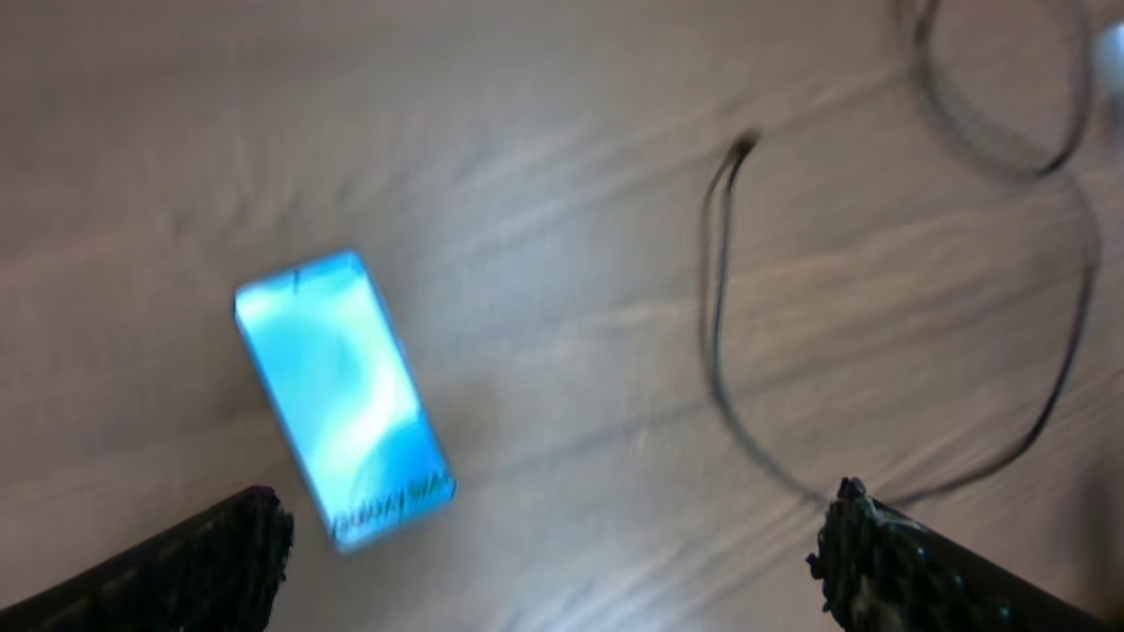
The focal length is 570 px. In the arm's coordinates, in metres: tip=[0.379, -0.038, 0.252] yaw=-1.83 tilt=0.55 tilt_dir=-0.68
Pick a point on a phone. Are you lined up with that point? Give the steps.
Phone: at (309, 313)
Going straight down, the gripper lands at: (457, 388)
Gap right in the image ≈ -0.083 m
Gap up in the image ≈ 0.044 m
Image right, in the arm's axes = (cos(yaw), sin(yaw)) = (cos(-1.83), sin(-1.83)) = (-0.256, -0.967)
Image up, in the arm's axes = (-sin(yaw), cos(yaw)) = (0.967, -0.256)
Move = gap right × image right + gap up × image up = -0.083 × (-0.256, -0.967) + 0.044 × (0.967, -0.256) = (0.064, 0.069) m
Goal = tip + move = (0.379, -0.038) + (0.064, 0.069) = (0.443, 0.031) m
Length of the move = √(0.064² + 0.069²) = 0.094 m
Lined up (within 0.02 m)? 0.094 ≥ 0.02, so no
